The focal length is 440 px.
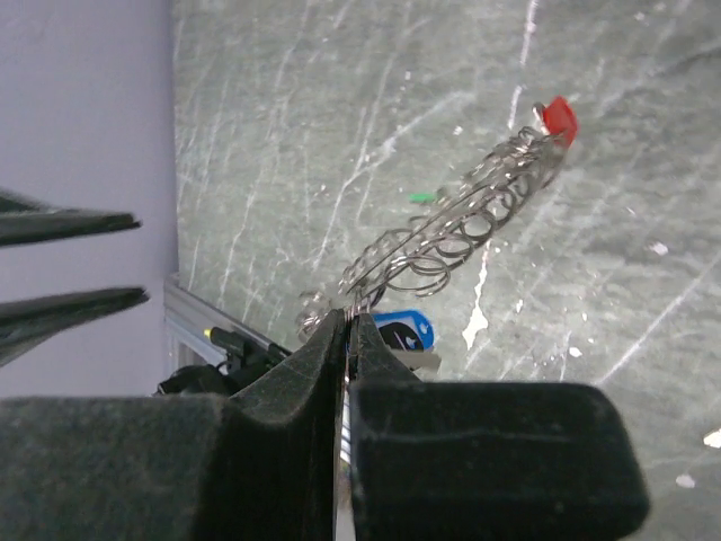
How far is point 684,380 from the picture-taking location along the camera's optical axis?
288 millimetres

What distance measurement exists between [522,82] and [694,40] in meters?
0.102

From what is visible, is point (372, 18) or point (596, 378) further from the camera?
point (372, 18)

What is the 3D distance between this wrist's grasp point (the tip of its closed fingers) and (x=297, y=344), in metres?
0.410

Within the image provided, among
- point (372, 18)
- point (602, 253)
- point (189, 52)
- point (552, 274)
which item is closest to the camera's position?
point (602, 253)

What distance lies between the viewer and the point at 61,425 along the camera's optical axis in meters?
0.032

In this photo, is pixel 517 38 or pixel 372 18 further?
pixel 372 18

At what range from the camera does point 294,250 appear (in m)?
0.516

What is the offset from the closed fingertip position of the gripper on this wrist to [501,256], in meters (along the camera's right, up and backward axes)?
(0.110, 0.026, -0.206)

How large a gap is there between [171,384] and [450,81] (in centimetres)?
40.2

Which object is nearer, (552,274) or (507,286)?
(552,274)

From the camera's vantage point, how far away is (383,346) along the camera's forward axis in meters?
0.108

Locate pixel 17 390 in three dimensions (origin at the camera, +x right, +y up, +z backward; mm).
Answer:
(-494, -173, -615)

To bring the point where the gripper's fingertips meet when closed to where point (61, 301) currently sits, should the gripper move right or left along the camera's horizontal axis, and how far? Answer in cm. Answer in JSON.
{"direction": "left", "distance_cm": 8.1}

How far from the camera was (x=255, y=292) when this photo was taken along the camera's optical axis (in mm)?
582

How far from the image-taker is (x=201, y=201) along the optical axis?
24.75 inches

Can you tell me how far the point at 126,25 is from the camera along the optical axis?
1.934 ft

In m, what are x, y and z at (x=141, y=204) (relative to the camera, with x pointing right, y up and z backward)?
(-0.347, 0.096, -0.672)

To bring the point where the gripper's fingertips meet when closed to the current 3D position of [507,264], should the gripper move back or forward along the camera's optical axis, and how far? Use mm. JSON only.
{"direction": "forward", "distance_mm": 203}

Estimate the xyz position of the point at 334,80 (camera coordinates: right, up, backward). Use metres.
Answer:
(-0.034, 0.184, -0.435)

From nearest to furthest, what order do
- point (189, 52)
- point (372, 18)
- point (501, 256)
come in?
1. point (501, 256)
2. point (372, 18)
3. point (189, 52)

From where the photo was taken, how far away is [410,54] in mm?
376

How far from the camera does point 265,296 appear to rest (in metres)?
0.569

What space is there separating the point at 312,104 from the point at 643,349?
0.370 m

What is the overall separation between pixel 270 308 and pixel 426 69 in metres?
0.341

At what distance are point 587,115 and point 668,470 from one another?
0.251m

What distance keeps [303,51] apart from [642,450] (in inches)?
18.17
